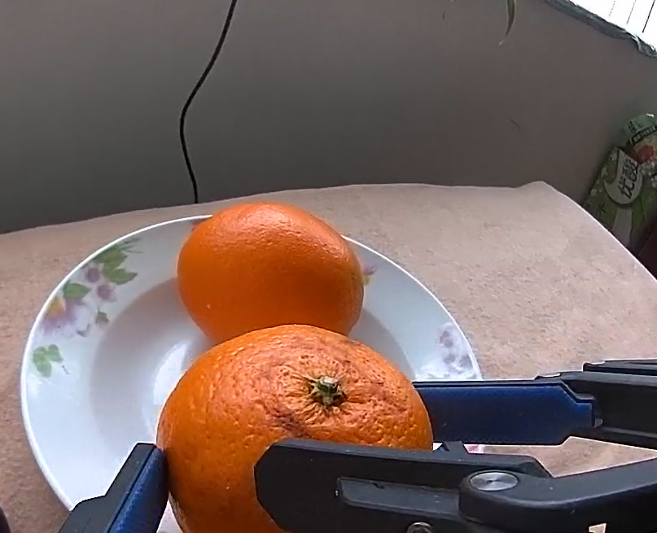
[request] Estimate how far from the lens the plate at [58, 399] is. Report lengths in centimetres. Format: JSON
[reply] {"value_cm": 15.3}
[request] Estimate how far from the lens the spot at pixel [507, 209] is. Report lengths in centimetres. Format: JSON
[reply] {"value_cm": 39.9}
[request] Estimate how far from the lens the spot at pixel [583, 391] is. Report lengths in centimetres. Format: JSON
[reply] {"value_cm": 12.6}
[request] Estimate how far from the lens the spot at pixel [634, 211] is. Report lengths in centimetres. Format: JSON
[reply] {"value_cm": 72.5}
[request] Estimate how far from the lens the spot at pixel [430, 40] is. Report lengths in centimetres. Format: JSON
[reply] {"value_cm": 47.3}
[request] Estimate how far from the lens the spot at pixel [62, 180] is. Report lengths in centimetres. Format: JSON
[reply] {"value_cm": 37.9}
